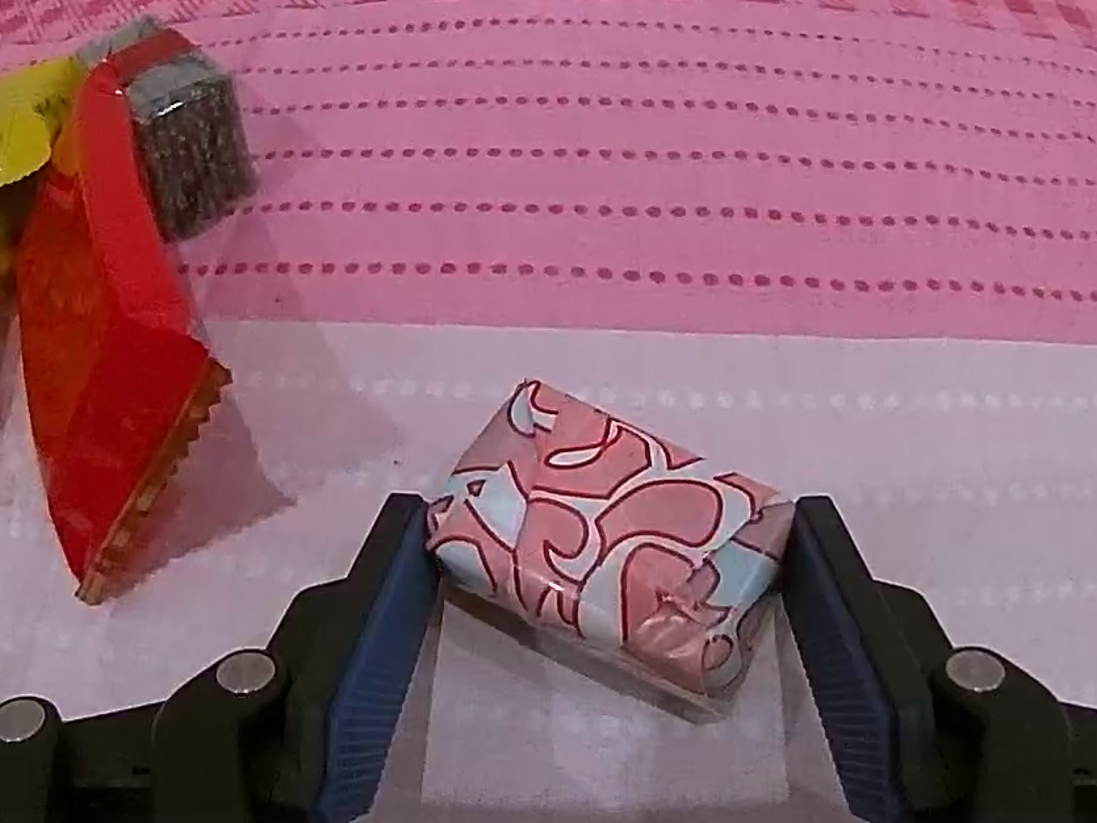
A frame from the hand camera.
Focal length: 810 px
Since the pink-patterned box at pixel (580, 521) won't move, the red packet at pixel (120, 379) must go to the right in the image to meet it.
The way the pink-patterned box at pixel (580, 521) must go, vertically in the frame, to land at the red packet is up.
